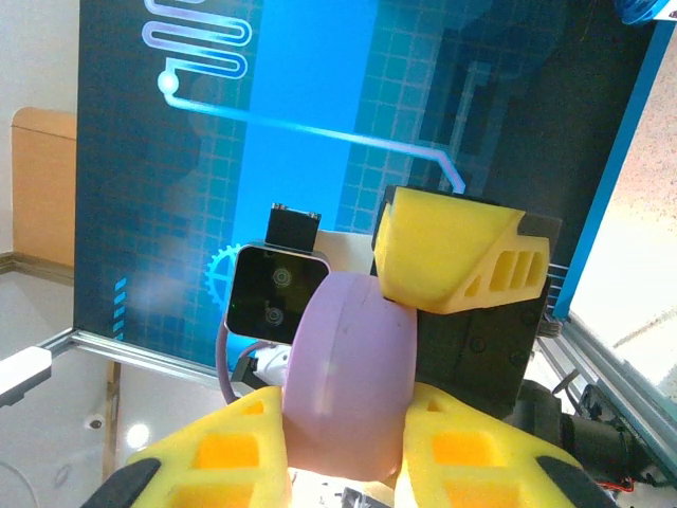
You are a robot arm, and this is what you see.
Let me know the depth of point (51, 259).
199.2 cm.
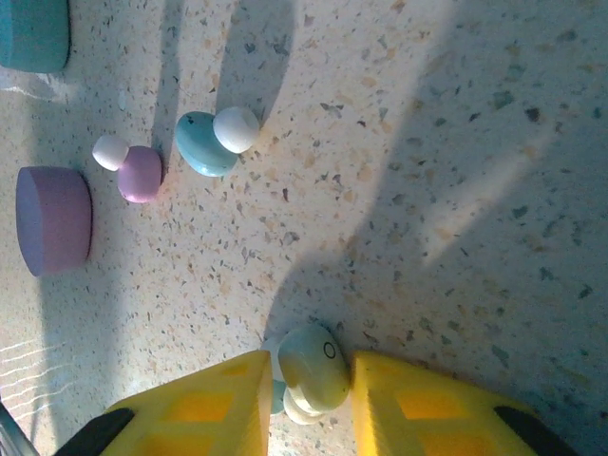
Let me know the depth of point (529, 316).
6.7 cm.
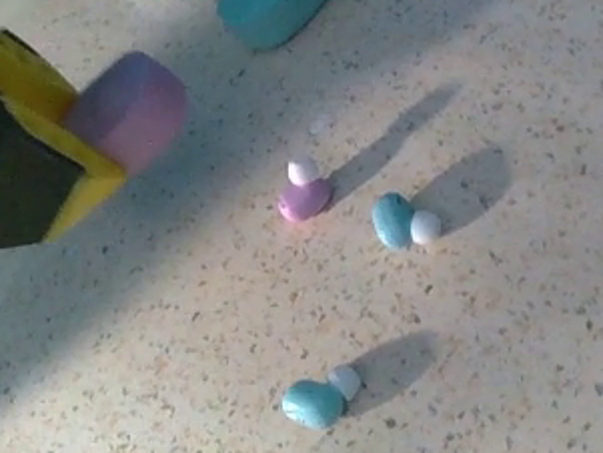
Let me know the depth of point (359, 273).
29.5 cm.
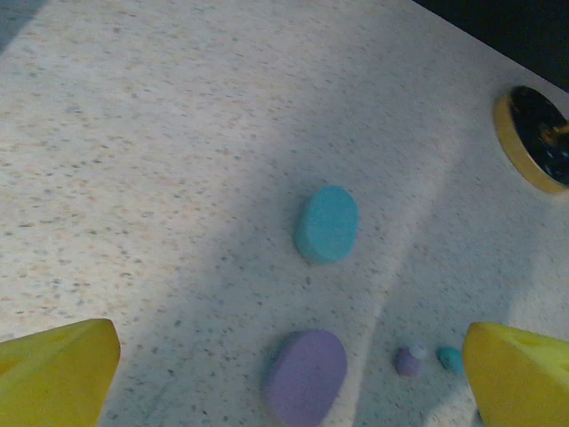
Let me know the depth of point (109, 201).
21.3 cm.
